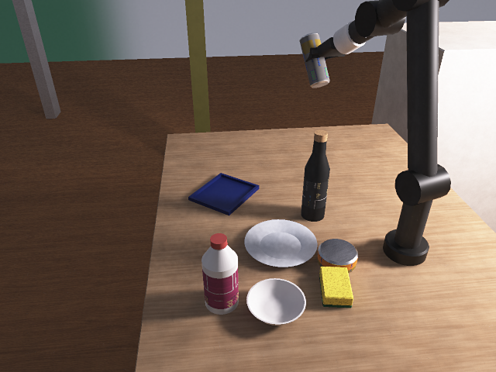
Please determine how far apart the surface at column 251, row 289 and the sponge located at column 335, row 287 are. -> 166 millimetres.
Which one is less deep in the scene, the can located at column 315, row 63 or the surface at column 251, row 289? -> The surface at column 251, row 289.
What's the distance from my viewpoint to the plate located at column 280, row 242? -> 947 millimetres.
